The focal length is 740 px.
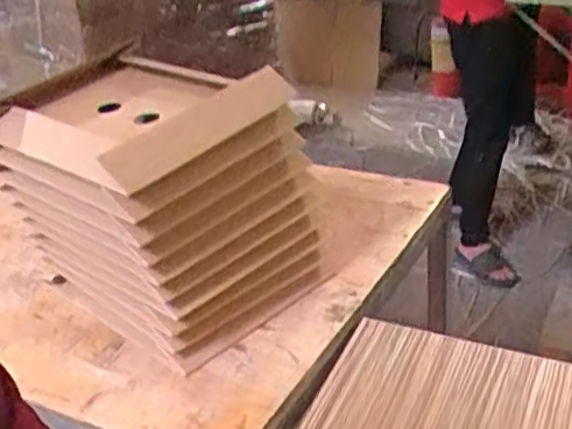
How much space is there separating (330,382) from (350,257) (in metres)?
0.258

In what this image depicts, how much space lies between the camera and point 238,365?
0.800 metres

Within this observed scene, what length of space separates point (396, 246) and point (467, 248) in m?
1.543

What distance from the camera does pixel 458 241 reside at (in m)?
2.497

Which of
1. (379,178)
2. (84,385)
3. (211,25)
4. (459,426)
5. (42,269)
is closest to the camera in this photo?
(459,426)

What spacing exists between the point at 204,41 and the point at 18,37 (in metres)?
0.624

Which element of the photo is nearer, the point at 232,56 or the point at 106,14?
the point at 106,14

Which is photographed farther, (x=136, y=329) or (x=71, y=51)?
(x=71, y=51)

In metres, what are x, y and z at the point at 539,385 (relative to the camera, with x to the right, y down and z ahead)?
(0.259, 0.174, 0.749)

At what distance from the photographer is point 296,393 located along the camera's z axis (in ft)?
2.476

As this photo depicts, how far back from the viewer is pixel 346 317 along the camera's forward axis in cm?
86.0

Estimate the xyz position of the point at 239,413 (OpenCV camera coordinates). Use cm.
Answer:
(-4.6, 19.5, 73.0)

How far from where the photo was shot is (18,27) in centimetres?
235.0

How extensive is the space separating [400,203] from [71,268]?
47.1 centimetres

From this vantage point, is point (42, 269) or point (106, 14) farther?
point (106, 14)

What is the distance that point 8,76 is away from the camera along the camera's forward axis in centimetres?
246.2

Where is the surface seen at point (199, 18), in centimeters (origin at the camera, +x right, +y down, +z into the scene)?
(-30.9, -70.5, 267.1)

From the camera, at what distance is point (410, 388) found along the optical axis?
768mm

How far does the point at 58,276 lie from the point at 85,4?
4.941 ft

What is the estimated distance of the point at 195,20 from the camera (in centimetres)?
268.4

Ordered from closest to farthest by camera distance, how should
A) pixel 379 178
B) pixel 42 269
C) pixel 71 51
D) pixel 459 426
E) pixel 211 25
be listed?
pixel 459 426
pixel 42 269
pixel 379 178
pixel 71 51
pixel 211 25

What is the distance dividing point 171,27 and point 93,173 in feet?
6.774

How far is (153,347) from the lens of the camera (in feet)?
2.701
